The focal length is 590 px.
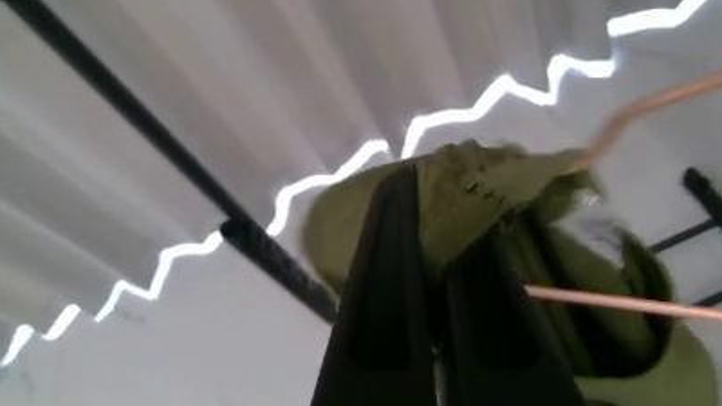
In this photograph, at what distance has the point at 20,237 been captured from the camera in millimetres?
1422

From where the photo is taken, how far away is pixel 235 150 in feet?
4.699

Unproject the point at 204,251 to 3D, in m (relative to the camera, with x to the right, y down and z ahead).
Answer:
(-0.437, 0.138, 1.655)

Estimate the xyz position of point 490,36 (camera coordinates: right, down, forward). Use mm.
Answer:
(308, -393, 1379)

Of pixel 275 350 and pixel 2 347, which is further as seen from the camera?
pixel 2 347

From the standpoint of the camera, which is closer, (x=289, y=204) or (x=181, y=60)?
(x=181, y=60)

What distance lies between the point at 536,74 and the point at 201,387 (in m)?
1.141

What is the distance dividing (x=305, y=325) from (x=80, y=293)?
2.245 ft

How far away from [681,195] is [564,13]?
50.0 cm

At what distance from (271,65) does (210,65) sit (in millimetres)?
130

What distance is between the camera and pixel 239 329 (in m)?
1.481

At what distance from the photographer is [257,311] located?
4.879 feet

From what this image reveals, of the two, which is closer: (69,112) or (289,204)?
(69,112)

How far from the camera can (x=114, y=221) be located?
1488 mm

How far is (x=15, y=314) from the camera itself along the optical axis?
1.616m

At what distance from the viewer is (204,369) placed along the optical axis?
57.31 inches

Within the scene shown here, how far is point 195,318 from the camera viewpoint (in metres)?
1.548

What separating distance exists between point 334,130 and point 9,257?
2.851 feet

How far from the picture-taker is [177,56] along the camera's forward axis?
47.48 inches

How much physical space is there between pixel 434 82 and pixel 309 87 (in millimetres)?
313

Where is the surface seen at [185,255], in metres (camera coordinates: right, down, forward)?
(-0.499, 0.150, 1.676)
